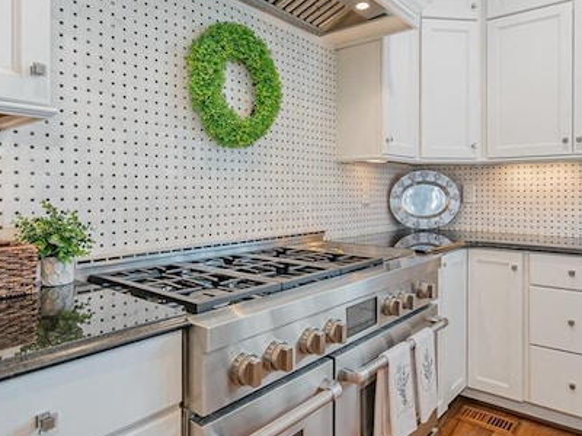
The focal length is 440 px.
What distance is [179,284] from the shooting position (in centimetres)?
132

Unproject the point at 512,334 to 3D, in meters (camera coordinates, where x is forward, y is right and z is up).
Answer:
(2.31, 1.21, -0.63)

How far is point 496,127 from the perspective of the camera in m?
2.52

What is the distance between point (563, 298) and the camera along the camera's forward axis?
2129 millimetres

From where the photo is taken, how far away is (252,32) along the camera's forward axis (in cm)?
186

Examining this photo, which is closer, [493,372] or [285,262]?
[285,262]

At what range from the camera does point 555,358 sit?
217 centimetres

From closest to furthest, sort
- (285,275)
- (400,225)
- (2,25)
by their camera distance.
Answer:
(2,25) → (285,275) → (400,225)

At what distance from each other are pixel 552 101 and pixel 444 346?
147 centimetres

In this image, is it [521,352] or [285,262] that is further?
[521,352]

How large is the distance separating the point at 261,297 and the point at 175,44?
1034 mm

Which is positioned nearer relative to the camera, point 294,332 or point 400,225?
point 294,332

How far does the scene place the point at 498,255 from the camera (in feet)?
7.65

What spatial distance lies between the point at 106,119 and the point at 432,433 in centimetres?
179

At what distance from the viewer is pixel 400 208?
9.48 feet

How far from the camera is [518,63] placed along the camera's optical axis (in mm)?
2417

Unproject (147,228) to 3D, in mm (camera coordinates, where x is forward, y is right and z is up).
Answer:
(1623, -499, -36)

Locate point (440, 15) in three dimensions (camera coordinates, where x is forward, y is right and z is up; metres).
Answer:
(2.49, 0.88, 1.19)

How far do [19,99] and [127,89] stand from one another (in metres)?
0.55

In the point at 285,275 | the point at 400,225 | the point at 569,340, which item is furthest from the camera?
the point at 400,225

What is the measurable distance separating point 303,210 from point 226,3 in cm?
100

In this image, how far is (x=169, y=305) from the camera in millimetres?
1085

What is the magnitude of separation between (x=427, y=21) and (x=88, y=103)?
1930mm
